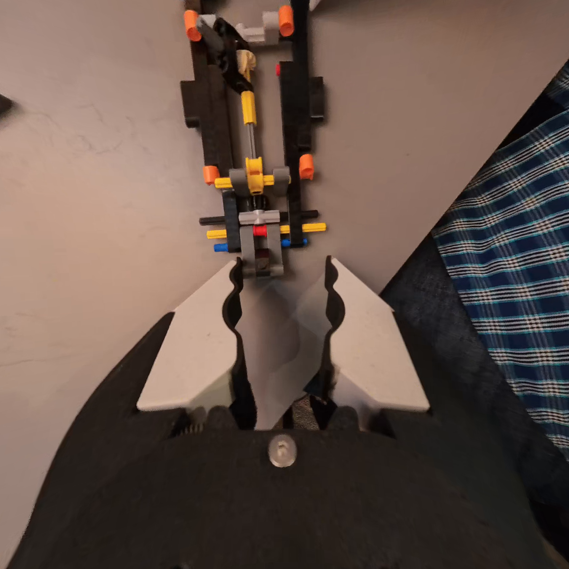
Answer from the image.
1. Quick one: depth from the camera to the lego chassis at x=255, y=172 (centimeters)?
13.4 centimeters
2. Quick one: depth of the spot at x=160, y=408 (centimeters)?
6.1 centimeters
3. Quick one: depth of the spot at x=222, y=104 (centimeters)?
13.5 centimeters
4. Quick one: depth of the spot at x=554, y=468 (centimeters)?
16.3 centimeters
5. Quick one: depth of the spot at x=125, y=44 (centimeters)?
13.7 centimeters
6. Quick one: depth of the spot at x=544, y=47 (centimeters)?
14.0 centimeters
